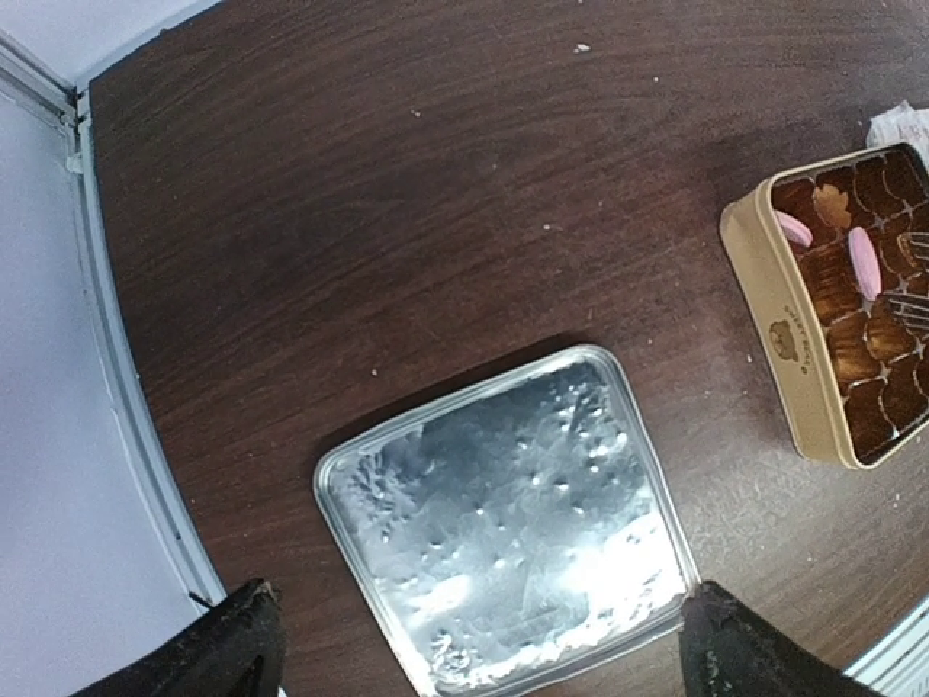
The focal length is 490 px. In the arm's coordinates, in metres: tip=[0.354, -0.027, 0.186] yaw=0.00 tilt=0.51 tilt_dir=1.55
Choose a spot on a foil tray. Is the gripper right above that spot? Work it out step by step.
Foil tray: pixel (501, 519)
Going straight down, the gripper lands at: (478, 484)
Offset right in the image ≈ 0.013 m
Offset up in the image ≈ -0.021 m
Image right, in the arm's axes = (cos(yaw), sin(yaw)) = (cos(0.00), sin(0.00)) = (1.000, 0.000)
Image up, in the arm's axes = (-sin(yaw), cos(yaw)) = (0.000, 1.000)
Move = offset right × image right + offset up × image up = 0.013 × (1.000, 0.000) + (-0.021) × (0.000, 1.000) = (0.013, -0.021) m
Target = tip + move = (0.354, -0.027) + (0.013, -0.021) = (0.367, -0.048) m
Distance to move = √(0.013² + (-0.021)²) = 0.025 m
Lined up (within 0.02 m)? 0.025 ≥ 0.02, so no
